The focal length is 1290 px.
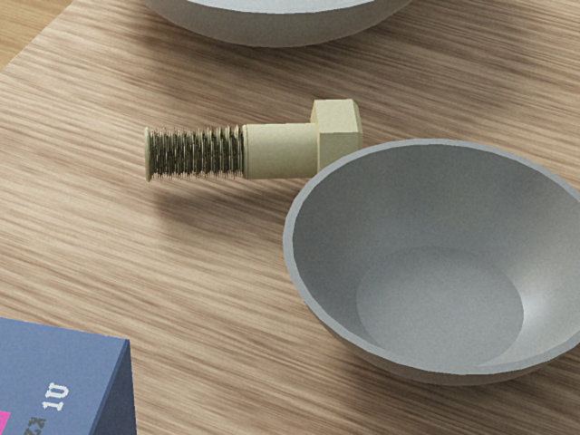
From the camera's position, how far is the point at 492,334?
1.350ft

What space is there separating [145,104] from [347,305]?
132 millimetres

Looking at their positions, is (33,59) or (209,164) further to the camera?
(33,59)

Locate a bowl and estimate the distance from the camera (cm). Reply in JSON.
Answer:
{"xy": [439, 259], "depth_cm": 43.5}

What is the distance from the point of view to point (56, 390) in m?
0.301

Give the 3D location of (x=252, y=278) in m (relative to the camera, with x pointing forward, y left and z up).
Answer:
(0.432, 0.013, -0.020)

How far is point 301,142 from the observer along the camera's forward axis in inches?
17.59

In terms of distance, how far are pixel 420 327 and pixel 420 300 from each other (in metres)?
0.012

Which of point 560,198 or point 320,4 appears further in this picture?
point 320,4

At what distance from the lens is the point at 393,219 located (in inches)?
17.30

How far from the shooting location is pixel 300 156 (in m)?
0.447

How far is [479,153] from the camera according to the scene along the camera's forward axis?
1.433 ft

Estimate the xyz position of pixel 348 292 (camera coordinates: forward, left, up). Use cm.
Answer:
(42.0, -1.9, -2.4)

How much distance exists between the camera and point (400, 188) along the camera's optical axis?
0.440 metres

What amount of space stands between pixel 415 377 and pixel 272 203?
0.107 meters

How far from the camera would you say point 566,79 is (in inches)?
20.41

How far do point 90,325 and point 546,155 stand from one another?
0.603 feet
